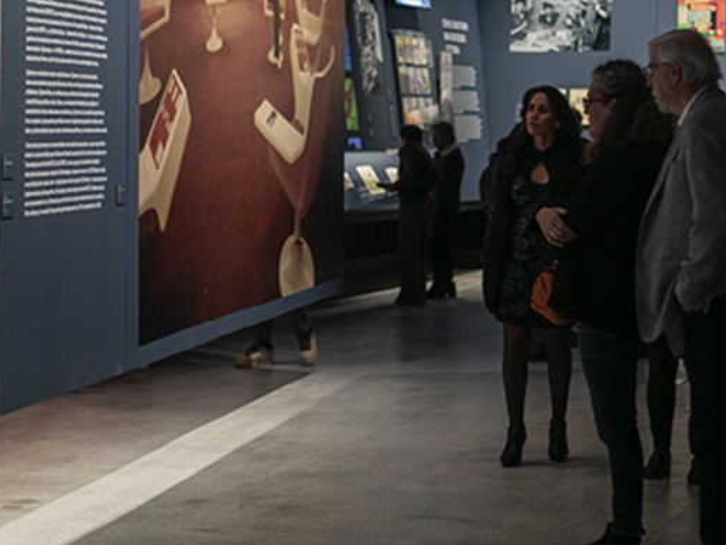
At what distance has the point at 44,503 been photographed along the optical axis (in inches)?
224

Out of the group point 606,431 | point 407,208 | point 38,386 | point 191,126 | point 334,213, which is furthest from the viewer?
point 407,208

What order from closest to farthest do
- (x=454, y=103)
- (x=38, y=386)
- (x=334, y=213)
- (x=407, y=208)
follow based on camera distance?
1. (x=38, y=386)
2. (x=334, y=213)
3. (x=407, y=208)
4. (x=454, y=103)

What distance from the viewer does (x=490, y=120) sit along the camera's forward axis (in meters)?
17.0

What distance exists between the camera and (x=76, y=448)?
6.73 m

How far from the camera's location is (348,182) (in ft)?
42.5

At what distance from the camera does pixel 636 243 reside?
4.55 meters

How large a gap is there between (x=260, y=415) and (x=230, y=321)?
52 cm

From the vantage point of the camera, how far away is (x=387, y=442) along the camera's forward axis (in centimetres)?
688

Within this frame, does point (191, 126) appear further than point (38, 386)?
Yes

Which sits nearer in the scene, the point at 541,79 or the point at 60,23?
the point at 60,23

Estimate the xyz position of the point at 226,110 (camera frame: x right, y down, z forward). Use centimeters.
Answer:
(-69, -81, 753)

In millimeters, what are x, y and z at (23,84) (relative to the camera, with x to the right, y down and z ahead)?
(-1220, -676, 5319)

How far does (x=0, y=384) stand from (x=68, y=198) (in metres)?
0.83

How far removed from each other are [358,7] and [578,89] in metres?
3.89

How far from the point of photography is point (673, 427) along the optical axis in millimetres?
7088

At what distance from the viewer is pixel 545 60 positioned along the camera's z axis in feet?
55.2

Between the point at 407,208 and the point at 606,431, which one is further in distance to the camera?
the point at 407,208

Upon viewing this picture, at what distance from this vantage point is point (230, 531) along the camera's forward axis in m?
5.26

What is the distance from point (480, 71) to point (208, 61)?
1001 centimetres

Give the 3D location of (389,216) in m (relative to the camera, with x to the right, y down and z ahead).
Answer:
(0.24, -0.51, 13.68)

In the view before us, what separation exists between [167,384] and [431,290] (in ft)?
16.6

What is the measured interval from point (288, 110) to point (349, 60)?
15.8 ft
